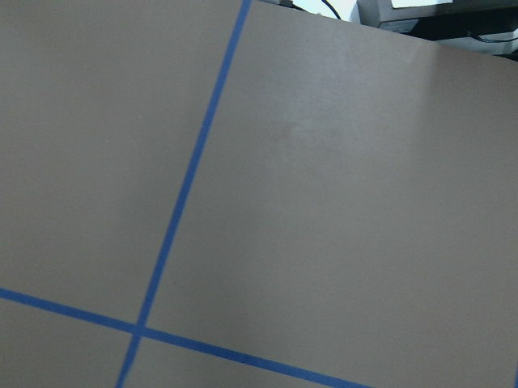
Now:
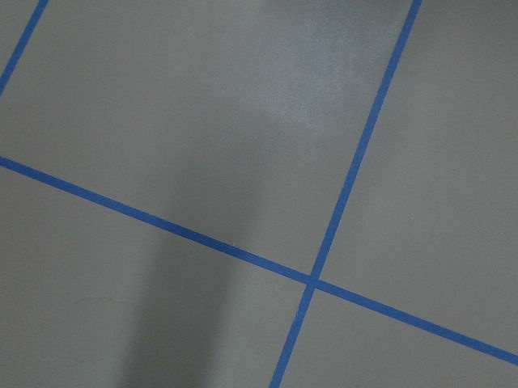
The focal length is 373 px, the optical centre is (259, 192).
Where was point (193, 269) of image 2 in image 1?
out of view
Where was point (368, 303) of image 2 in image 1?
out of view
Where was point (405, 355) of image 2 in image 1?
out of view
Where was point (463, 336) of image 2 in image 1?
out of view
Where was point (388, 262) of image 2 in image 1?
out of view
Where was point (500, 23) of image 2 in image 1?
out of view
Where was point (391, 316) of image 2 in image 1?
out of view
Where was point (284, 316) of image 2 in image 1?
out of view
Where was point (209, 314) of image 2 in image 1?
out of view
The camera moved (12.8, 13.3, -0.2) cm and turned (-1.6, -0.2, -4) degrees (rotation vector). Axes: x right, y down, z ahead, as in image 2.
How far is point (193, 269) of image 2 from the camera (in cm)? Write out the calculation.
Match in image 1: out of view, so can't triangulate
Estimated depth ≈ 40.2 cm
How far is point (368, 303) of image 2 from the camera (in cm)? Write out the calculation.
Match in image 1: out of view, so can't triangulate
Estimated depth ≈ 40.3 cm
